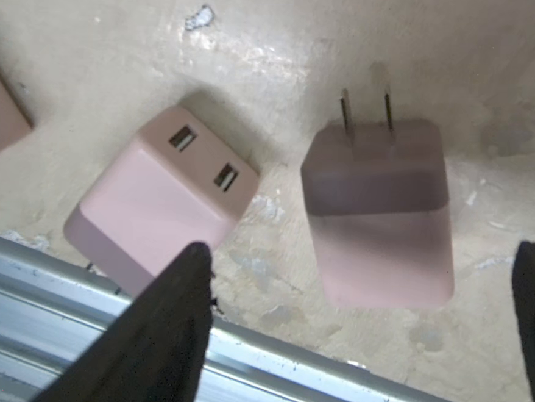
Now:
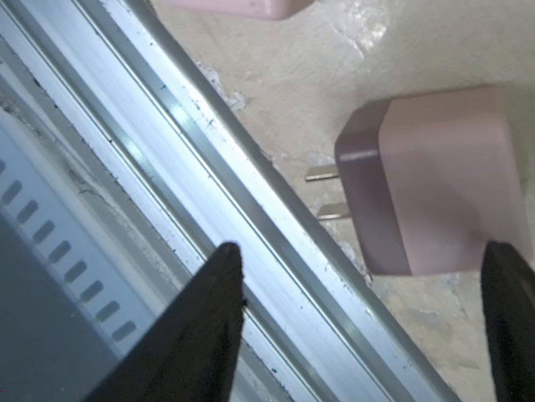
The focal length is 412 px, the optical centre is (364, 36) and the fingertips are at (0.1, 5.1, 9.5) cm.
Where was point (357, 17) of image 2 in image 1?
[69, 120]
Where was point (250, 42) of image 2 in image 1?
[19, 190]
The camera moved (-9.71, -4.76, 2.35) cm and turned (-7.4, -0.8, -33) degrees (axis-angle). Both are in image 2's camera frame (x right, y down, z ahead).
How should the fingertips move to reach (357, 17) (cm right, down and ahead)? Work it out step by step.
Match in image 1: (69, 120)
Lens distortion: small
Without the rotation = (69, 120) rotated by (7.4, 0.8, 33) degrees = (92, -103)
Shift in x = 92 - 357 = -265 px
Pixels from centre = 92 - 364 = -272 px
Depth = (focal length * move right - pixels from centre * move ahead) / shift = (412 * (-9.71) - (-272) * 2.35) / (-265) = (-4000.52 - (-639.2)) / (-265) = -3361.32 / (-265) = 12.7 cm
Right of the camera = (x - centre x) * depth / focal length = (357 - 364) * 12.7 / 412 = -0.2 cm
Down from the camera = (y - centre y) * depth / focal length = (17 - 36) * 12.7 / 412 = -0.6 cm
From the fingertips = (right, down, depth) - fingertips = (-0.2, -0.6, 12.7) - (0.1, 5.1, 9.5) = (-0.3, -5.7, 3.2) cm
Between the fingers? no
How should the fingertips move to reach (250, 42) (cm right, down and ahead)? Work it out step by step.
Match in image 1: (19, 190)
Lens distortion: small
Without the rotation = (19, 190) rotated by (7.4, 0.8, 33) degrees = (18, -70)
Shift in x = 18 - 250 = -232 px
Pixels from centre = 18 - 364 = -346 px
Depth = (focal length * move right - pixels from centre * move ahead) / shift = (412 * (-9.71) - (-346) * 2.35) / (-232) = (-4000.52 - (-813.1)) / (-232) = -3187.42 / (-232) = 13.7 cm
Right of the camera = (x - centre x) * depth / focal length = (250 - 364) * 13.7 / 412 = -3.8 cm
Down from the camera = (y - centre y) * depth / focal length = (42 - 36) * 13.7 / 412 = 0.2 cm
From the fingertips = (right, down, depth) - fingertips = (-3.8, 0.2, 13.7) - (0.1, 5.1, 9.5) = (-3.9, -4.9, 4.2) cm
Between the fingers? no
